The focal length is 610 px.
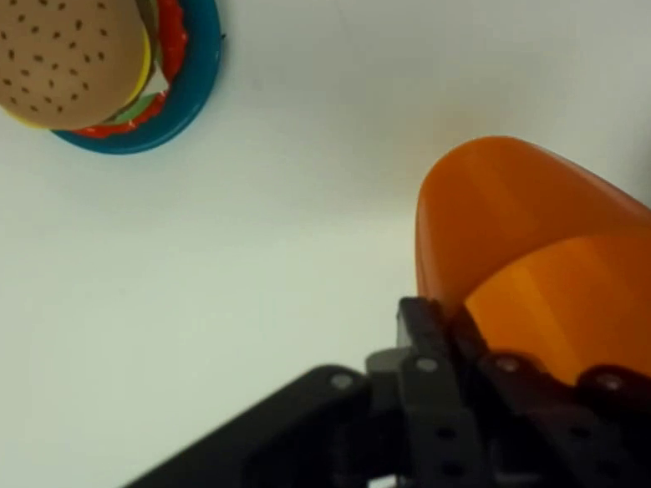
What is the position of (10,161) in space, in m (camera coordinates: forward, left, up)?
(0.281, 0.145, 0.038)

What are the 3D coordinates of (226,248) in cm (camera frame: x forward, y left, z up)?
(28.7, 4.7, -0.2)

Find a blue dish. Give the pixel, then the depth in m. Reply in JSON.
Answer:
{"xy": [202, 41], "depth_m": 0.250}

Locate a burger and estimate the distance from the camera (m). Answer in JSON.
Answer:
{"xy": [46, 37], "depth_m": 0.199}

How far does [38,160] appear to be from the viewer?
0.280 metres

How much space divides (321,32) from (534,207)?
0.137m

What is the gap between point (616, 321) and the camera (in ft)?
0.608

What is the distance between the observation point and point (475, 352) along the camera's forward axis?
0.450 feet

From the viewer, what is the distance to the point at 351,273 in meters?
0.287

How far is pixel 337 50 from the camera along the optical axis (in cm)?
25.7

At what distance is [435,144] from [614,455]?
18.9 centimetres

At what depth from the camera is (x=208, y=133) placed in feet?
0.890

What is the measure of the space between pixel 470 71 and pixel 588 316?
116 millimetres

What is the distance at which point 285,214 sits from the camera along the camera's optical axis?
0.280 m

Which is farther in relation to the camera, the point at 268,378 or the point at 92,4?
the point at 268,378

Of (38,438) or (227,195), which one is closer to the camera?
(227,195)

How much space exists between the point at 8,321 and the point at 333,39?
0.211m

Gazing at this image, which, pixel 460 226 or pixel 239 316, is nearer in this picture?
pixel 460 226

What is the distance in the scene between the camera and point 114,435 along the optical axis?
32.4 centimetres
